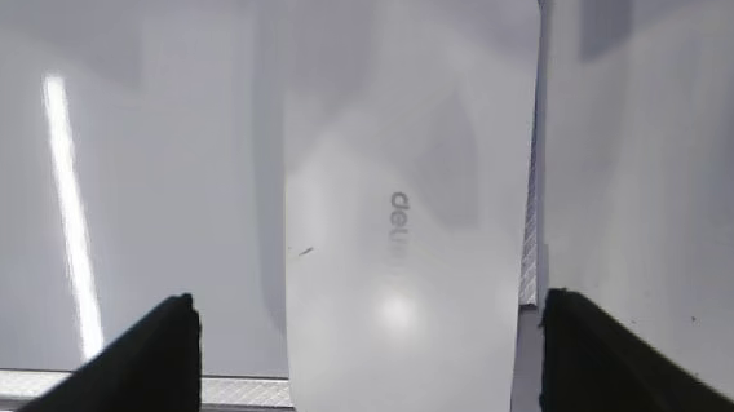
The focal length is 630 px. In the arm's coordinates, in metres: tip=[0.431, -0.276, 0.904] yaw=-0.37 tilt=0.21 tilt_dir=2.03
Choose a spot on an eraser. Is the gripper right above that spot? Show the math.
Eraser: at (403, 199)
Where the gripper would land: (389, 254)
Error right in the image ~ 0.003 m
Error up in the image ~ 0.014 m
Image right, in the arm's axes = (cos(yaw), sin(yaw)) = (cos(-0.37), sin(-0.37)) = (0.932, -0.362)
Image up, in the arm's axes = (-sin(yaw), cos(yaw)) = (0.362, 0.932)
Move = error right * image right + error up * image up = 0.003 * (0.932, -0.362) + 0.014 * (0.362, 0.932) = (0.008, 0.012) m
New position = tip + move = (0.431, -0.276) + (0.008, 0.012) = (0.439, -0.264) m
Distance to move = sqrt(0.008**2 + 0.012**2) = 0.014 m
Lined up (within 0.02 m)? 0.014 < 0.02, so yes
